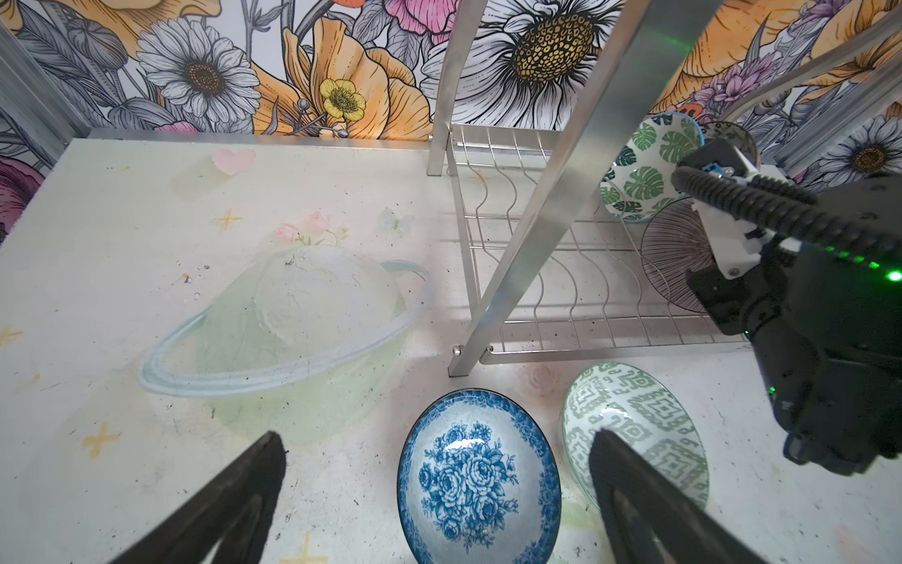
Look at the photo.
Along the image's horizontal axis, which side of the grey-green patterned bowl located at (618, 400) do the jaws fall on?
Left
Based on the image, should the gripper go right or left to steer clear of the blue floral bowl located at (477, 471)?
Left
